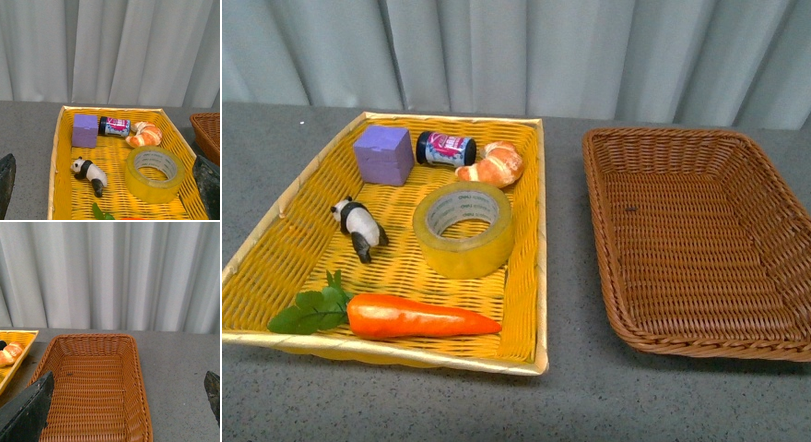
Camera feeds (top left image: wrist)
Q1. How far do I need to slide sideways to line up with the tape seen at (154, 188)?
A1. right by 11.7 centimeters

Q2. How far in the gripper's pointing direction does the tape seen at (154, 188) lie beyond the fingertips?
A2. 18.8 centimeters

